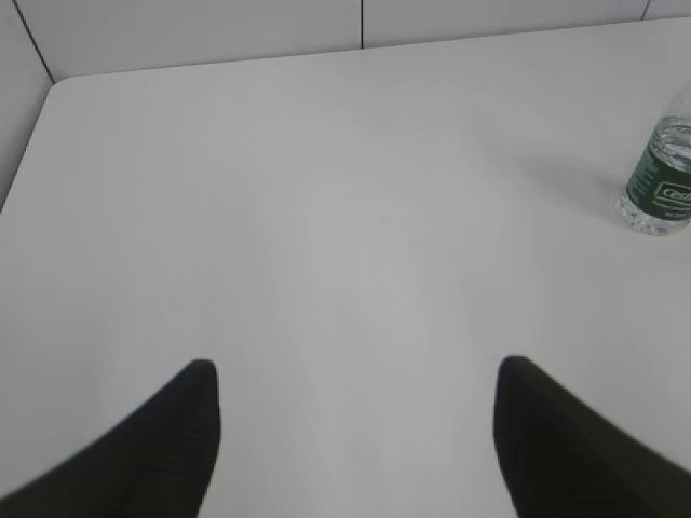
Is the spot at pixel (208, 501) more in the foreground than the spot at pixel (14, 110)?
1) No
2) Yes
2
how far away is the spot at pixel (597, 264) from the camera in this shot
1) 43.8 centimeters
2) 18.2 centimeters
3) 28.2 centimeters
1
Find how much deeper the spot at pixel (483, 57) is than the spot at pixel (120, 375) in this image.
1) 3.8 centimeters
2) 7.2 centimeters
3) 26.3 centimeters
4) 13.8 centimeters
3
